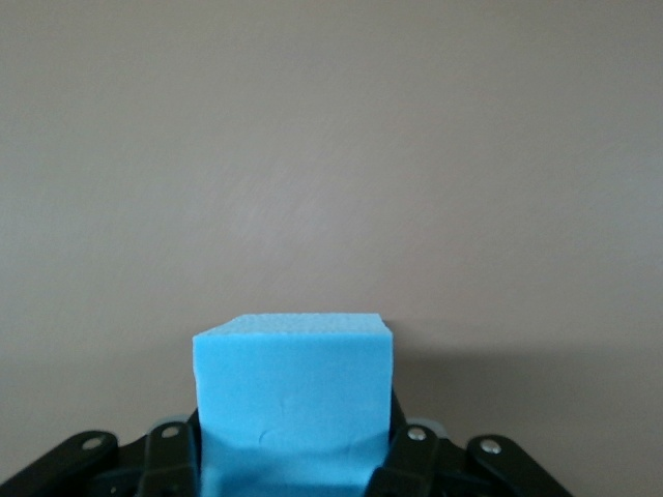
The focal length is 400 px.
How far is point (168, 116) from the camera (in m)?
0.217
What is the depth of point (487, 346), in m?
0.194
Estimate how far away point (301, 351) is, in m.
0.109
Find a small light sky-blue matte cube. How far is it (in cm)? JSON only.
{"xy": [293, 387], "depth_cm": 10.9}
